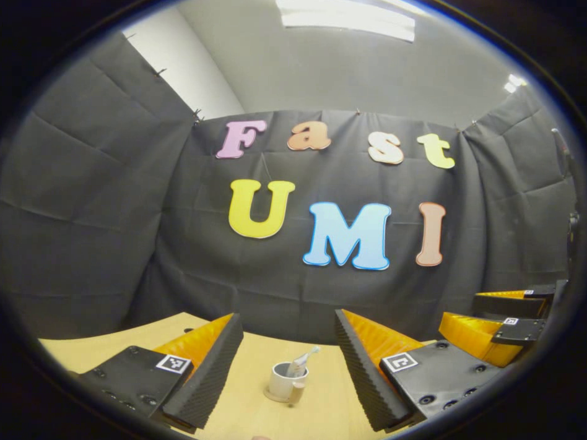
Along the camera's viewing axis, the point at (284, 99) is 2.681 meters out.
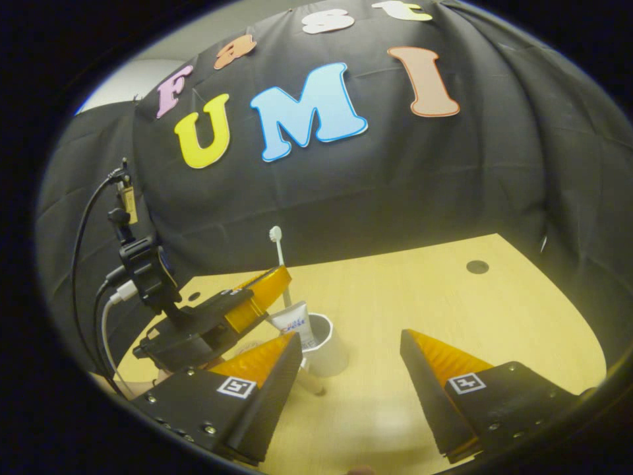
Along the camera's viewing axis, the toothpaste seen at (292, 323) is 0.218 meters out.
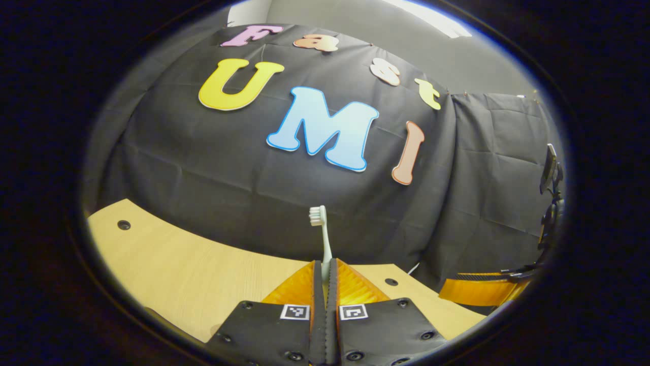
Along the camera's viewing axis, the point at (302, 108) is 0.592 meters out.
